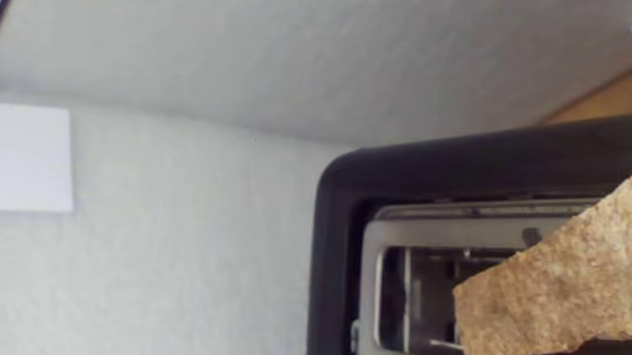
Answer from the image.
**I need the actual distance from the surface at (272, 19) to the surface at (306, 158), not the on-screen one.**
176 millimetres

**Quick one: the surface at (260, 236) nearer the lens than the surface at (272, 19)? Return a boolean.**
false

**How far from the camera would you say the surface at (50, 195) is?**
522 millimetres

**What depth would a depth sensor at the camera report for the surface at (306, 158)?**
660 millimetres

